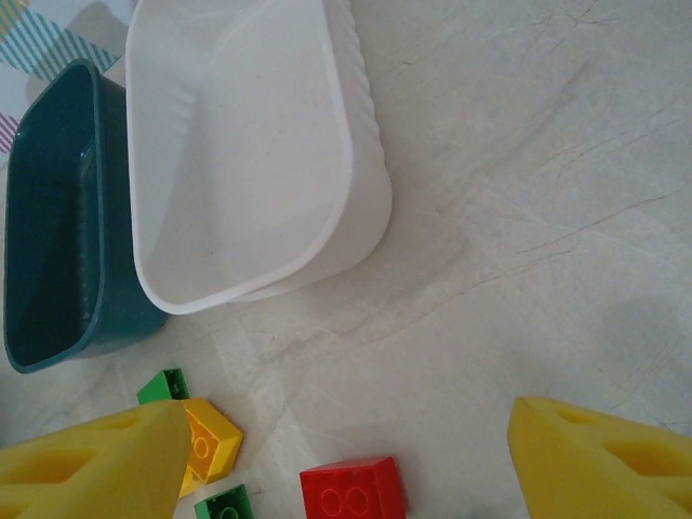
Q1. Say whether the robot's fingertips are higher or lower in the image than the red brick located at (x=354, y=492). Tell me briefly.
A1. The robot's fingertips are higher in the image.

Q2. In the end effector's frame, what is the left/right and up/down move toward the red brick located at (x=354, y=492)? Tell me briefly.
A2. It's 0.5 centimeters to the right and 12.1 centimeters down.

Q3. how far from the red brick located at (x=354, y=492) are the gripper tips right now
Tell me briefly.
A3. It measures 13.9 centimeters.

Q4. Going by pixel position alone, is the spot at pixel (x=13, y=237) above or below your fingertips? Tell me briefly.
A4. The spot at pixel (x=13, y=237) appears above the fingertips in the shot.

